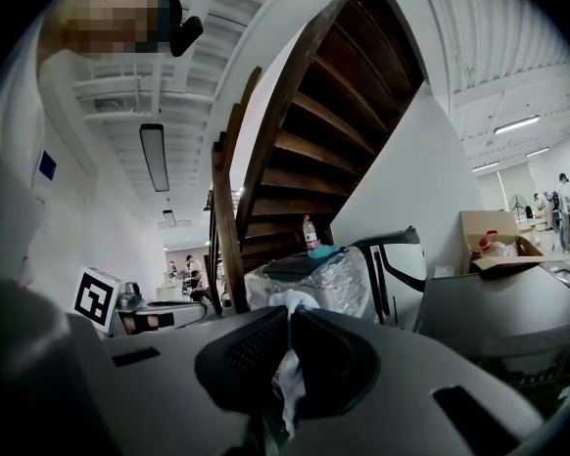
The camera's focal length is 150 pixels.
<question>Distance from camera to point column 211, row 138: does it exceed 220 cm? Yes or no?</question>
<answer>No.</answer>
<question>As seen in the photo, which lies farther from the camera: point column 265, row 284 or point column 290, row 137? Answer in a sentence.</question>
<answer>Of the two, point column 265, row 284 and point column 290, row 137, the farther is point column 290, row 137.</answer>
<question>how far is the wooden stair at column 297, row 114 from point column 271, row 210 in real life
Answer in a sentence.</question>
<answer>A straight line from point column 271, row 210 to the wooden stair at column 297, row 114 would be 75 cm long.</answer>
<question>Estimate the true distance between point column 290, row 137 and point column 211, row 138. Answer in a sentence.</question>
<answer>The distance from point column 290, row 137 to point column 211, row 138 is 103 cm.</answer>
